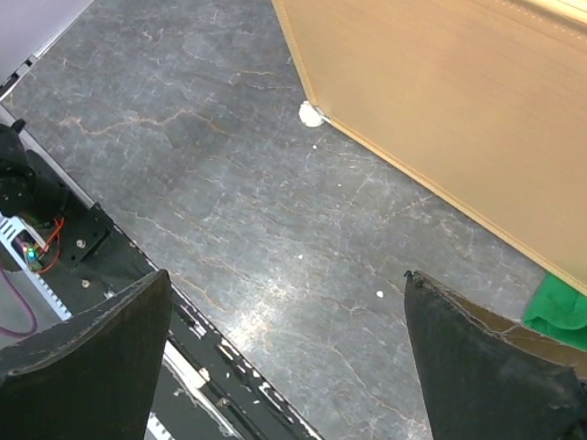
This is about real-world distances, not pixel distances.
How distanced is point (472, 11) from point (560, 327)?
315mm

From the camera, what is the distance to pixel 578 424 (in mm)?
58

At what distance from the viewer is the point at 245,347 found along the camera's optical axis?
0.498 m

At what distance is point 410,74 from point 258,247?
0.884 ft

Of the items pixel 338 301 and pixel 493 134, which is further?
pixel 338 301

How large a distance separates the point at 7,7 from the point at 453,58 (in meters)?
0.737

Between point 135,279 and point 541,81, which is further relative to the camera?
point 135,279

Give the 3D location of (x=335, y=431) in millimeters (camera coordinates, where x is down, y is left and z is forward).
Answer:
(214, -42, 451)

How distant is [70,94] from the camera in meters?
0.676

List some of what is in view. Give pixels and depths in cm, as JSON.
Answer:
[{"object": "green cloth", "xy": [577, 315], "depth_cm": 42.1}]

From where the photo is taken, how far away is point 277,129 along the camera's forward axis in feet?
1.900

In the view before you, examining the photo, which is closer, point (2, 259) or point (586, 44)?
point (586, 44)

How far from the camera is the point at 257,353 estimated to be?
1.618ft

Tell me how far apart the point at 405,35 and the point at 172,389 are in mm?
421

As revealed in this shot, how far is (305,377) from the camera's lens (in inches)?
18.68

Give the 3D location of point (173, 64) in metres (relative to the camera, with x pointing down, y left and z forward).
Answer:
(-0.222, 0.171, 0.651)

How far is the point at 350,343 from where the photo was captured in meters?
0.477

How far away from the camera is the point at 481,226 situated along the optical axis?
0.487 meters
